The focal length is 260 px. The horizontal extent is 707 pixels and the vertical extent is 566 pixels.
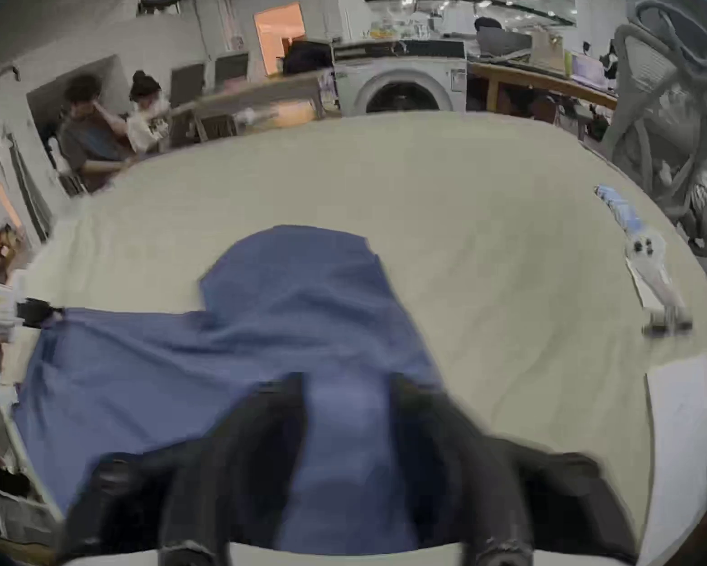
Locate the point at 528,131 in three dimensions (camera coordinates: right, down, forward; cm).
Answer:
(54.3, -45.0, 57.5)

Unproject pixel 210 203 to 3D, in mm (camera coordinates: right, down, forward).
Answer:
(-274, -149, 426)

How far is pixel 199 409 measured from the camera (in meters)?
0.164

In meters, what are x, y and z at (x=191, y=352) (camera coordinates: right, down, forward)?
(-0.145, 0.065, 0.198)

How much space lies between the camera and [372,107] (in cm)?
100.0

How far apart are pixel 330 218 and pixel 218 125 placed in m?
1.566

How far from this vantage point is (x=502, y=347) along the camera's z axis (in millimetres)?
191

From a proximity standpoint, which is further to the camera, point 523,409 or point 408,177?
point 408,177

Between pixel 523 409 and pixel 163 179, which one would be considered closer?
pixel 523 409

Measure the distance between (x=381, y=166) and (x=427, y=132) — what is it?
256 mm

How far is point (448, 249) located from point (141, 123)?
2195 mm

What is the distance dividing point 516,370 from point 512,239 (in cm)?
16.8

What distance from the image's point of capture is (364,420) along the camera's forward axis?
14.8cm

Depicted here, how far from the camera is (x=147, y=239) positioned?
37.4cm

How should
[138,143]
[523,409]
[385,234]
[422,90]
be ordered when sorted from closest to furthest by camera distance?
[523,409] → [385,234] → [422,90] → [138,143]

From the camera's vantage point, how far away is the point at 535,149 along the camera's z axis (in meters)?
0.466

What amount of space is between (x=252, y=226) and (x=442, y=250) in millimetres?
263

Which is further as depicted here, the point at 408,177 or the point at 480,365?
the point at 408,177

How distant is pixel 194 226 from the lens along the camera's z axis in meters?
0.376

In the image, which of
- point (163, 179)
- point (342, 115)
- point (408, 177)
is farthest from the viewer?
point (342, 115)

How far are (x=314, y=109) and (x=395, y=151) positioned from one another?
849mm

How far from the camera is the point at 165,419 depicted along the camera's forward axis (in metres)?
0.155

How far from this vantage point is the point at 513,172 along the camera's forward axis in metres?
0.387
